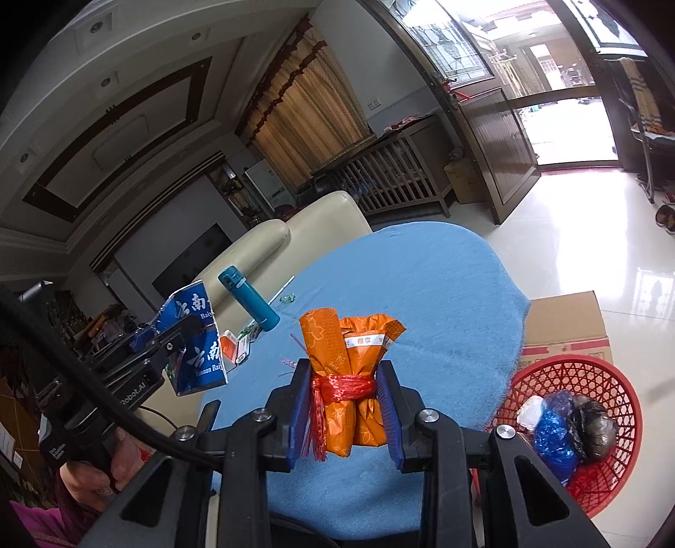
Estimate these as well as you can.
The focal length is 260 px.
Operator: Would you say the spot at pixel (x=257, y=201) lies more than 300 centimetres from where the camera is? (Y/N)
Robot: Y
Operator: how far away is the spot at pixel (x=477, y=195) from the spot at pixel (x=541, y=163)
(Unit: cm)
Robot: Approximately 82.8 centimetres
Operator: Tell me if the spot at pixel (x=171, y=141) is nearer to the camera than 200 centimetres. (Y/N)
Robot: N
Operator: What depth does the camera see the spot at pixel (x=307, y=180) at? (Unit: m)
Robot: Approximately 3.991 metres
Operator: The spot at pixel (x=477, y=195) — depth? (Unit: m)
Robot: Approximately 1.890 metres
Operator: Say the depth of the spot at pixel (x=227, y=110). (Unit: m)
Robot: Approximately 3.298 metres
